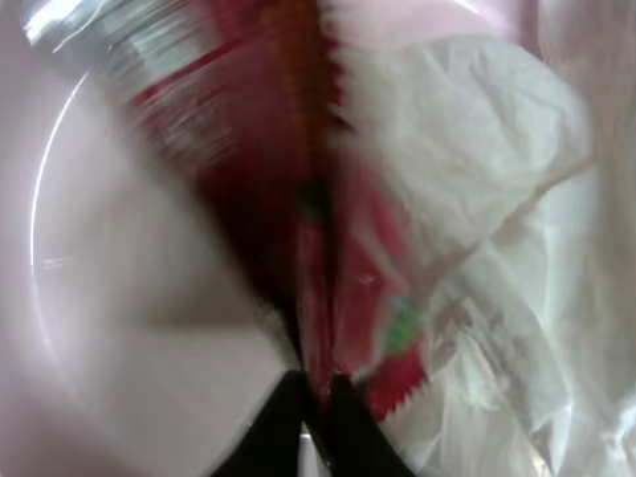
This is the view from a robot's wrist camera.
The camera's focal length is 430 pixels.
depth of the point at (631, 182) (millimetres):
123
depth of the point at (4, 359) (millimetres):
107
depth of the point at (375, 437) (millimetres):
64
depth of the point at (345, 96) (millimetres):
112
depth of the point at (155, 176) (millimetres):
114
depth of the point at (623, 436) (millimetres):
130
